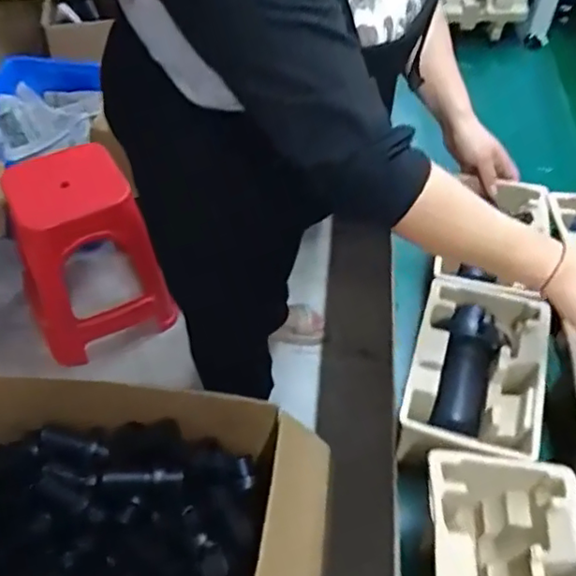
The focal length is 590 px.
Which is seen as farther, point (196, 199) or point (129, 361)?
point (129, 361)

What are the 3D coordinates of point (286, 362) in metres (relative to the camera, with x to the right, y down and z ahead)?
(-0.006, 0.217, 1.695)

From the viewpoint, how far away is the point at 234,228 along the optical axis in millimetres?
1118

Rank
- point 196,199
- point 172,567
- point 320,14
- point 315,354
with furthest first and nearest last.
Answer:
point 315,354, point 172,567, point 196,199, point 320,14

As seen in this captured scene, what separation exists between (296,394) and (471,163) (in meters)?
0.904

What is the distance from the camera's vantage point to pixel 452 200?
2.003ft

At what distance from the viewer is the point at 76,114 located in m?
2.090

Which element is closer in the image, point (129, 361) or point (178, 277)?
point (178, 277)

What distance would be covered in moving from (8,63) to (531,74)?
2.036 meters

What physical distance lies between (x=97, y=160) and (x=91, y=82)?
3.028 feet

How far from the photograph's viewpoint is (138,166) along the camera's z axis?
0.962 metres

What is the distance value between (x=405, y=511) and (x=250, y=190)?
0.582m

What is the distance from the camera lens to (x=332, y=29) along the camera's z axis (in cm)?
56.4

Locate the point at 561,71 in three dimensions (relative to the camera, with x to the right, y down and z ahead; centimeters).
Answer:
(59.5, -46.8, 137.4)

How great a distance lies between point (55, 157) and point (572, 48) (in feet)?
4.303

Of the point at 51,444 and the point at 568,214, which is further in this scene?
the point at 51,444

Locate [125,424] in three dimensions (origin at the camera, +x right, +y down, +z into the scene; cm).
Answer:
(-36.1, 30.3, 127.6)

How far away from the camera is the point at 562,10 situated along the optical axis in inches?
60.87

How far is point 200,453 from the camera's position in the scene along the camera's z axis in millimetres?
1283

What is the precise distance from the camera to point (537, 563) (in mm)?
538

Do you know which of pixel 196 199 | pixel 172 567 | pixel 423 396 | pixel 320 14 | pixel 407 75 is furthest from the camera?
pixel 172 567

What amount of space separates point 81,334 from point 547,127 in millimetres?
1228

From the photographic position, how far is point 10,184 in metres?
1.615
